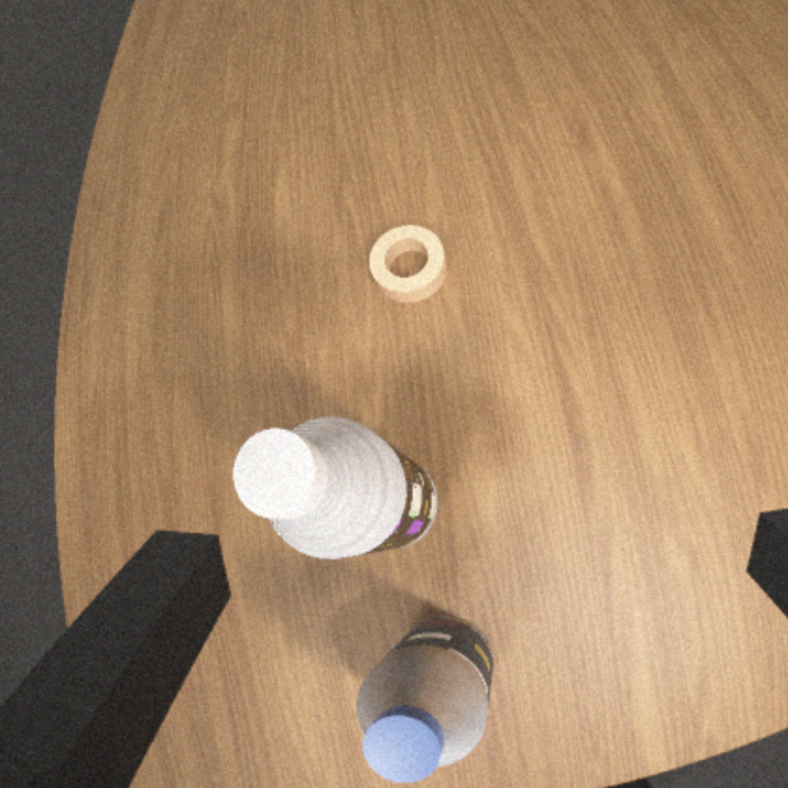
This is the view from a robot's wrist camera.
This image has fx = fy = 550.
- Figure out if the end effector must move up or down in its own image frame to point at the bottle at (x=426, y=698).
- The answer is down.
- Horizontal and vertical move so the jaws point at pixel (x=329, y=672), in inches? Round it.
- Move 3 inches to the left and 9 inches down to align with pixel (x=329, y=672).
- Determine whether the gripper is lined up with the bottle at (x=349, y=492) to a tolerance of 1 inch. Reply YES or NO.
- NO.
